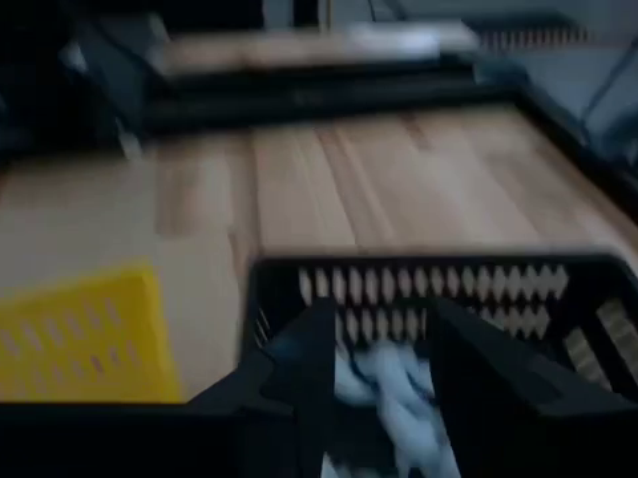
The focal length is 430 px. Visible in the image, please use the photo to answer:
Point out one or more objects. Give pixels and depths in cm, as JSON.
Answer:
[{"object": "white trinket", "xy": [374, 375], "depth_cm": 18.5}]

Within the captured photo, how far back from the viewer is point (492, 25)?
252.0 cm

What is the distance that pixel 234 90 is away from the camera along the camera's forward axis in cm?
34.7

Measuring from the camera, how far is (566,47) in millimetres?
2331

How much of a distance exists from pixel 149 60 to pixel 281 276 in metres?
0.320

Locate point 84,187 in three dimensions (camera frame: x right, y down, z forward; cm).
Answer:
(-15.1, -3.3, 28.3)

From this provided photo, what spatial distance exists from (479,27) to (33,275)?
281.5 centimetres

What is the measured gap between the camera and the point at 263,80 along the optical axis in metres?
0.357

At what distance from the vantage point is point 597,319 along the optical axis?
7.03 inches

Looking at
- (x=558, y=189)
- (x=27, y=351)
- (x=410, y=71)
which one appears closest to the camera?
(x=27, y=351)

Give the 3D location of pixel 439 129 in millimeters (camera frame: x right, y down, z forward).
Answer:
(95, -86, 337)

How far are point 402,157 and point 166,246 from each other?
17.1cm

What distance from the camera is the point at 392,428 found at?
171mm

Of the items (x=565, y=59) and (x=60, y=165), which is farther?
(x=565, y=59)

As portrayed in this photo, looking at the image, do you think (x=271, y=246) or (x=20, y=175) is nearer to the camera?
(x=271, y=246)

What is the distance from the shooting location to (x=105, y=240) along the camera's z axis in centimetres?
25.1

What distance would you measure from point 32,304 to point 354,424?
128 millimetres

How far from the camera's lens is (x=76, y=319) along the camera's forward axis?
0.164 metres
